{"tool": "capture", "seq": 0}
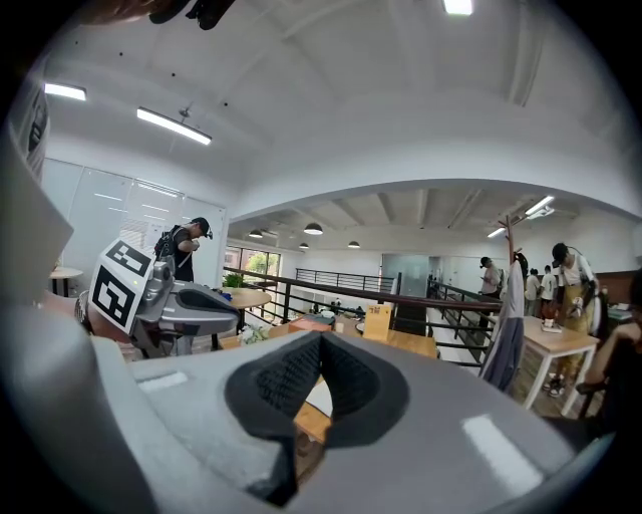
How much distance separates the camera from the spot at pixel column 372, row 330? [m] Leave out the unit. 0.92
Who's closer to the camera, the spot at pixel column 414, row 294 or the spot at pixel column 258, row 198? spot at pixel column 258, row 198
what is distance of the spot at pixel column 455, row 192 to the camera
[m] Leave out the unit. 3.10
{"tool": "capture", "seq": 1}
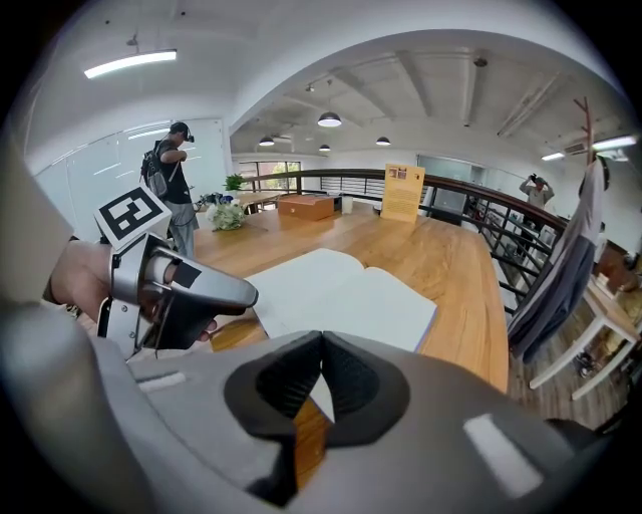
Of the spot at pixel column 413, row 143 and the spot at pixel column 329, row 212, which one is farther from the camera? spot at pixel column 413, row 143
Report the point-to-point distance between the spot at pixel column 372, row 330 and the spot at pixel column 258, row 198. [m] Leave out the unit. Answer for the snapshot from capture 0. 2.92
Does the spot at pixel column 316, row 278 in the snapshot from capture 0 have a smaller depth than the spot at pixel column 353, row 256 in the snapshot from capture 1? No.
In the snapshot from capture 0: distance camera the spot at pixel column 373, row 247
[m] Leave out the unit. 6.41
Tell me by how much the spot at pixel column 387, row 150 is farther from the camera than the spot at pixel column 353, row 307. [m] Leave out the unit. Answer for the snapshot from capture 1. 4.62
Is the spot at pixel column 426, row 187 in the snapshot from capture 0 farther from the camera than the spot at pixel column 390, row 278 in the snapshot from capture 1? Yes.
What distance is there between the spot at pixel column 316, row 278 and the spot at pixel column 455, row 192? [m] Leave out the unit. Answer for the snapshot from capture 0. 6.73
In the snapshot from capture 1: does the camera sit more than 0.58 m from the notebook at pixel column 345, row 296 No.
